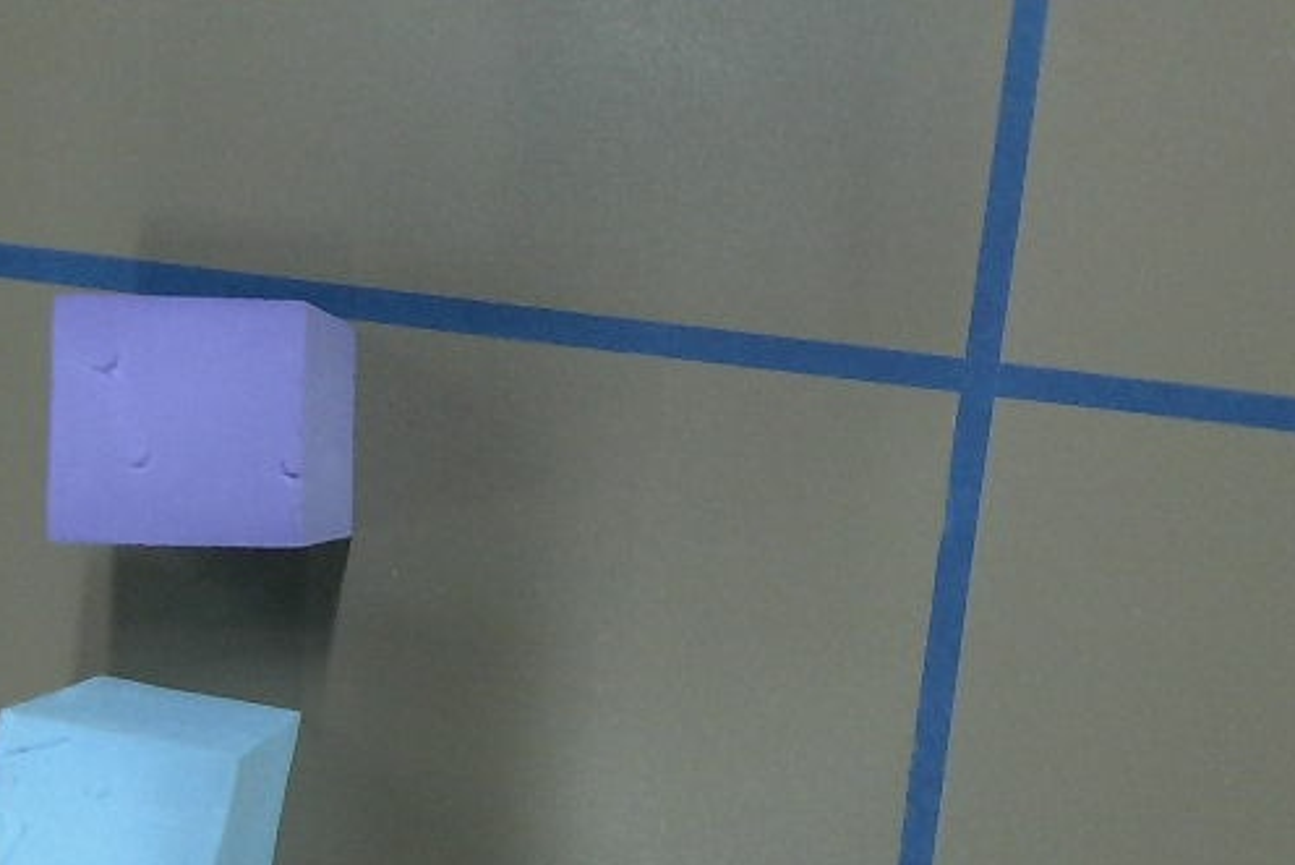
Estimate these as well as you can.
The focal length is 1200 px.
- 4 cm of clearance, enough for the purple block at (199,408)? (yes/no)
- no
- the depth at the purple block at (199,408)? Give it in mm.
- Looks like 289 mm.
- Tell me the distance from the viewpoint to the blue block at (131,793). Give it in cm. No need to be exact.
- Approximately 29 cm.
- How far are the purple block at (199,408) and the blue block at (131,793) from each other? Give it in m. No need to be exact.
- Close to 0.09 m.
